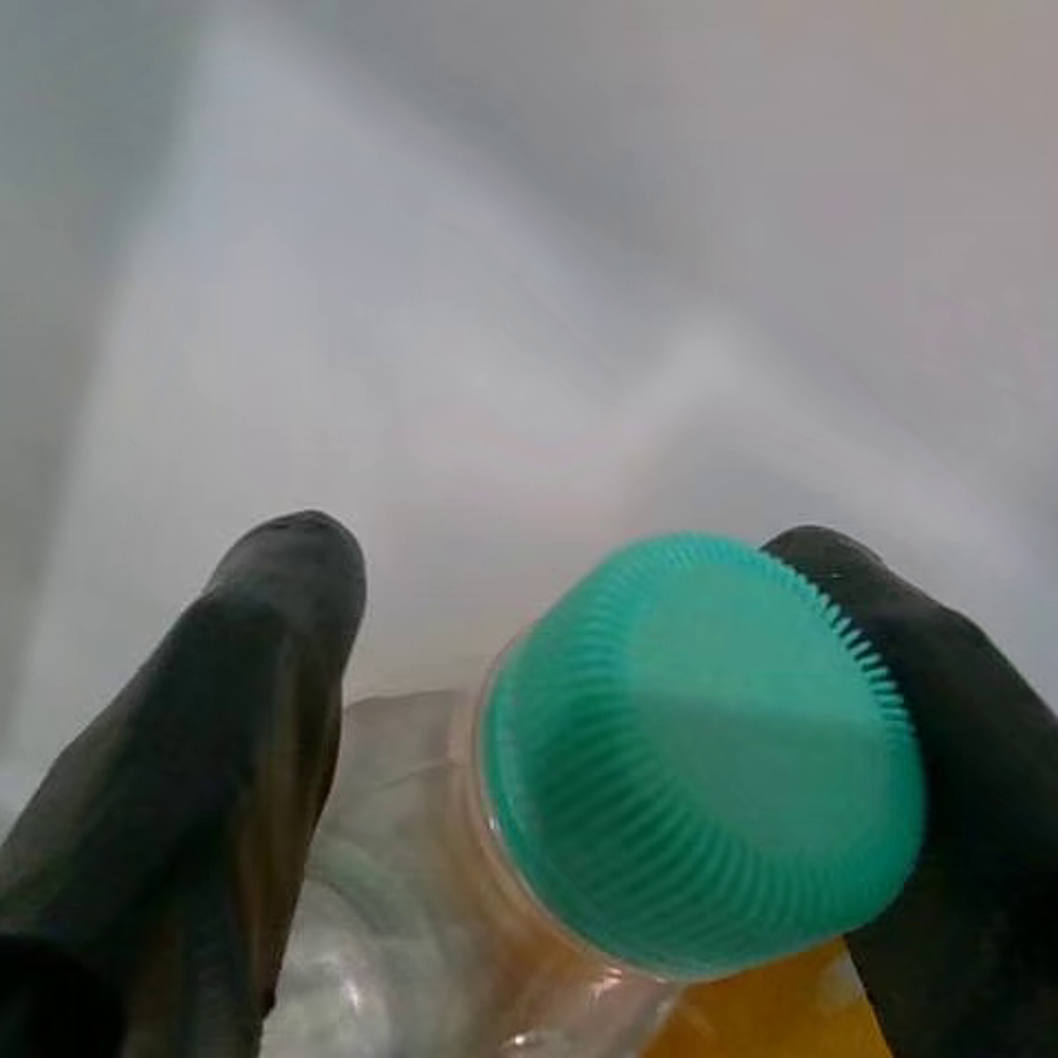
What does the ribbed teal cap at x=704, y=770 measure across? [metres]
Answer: 0.03m, roughly.
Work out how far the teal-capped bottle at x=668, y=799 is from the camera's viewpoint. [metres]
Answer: 0.06m from the camera.
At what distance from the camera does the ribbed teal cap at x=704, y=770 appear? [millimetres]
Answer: Roughly 62mm from the viewpoint.
